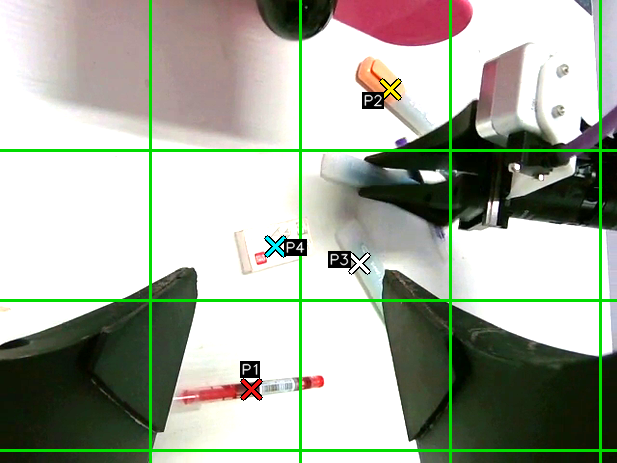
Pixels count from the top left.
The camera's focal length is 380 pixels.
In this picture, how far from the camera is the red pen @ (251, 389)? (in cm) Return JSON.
{"value_cm": 26.4}
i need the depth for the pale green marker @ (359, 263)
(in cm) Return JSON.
{"value_cm": 32.9}
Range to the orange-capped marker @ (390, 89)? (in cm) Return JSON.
{"value_cm": 34.5}
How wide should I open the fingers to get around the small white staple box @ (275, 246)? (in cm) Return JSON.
{"value_cm": 2.9}
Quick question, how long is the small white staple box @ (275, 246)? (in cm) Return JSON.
{"value_cm": 5.6}
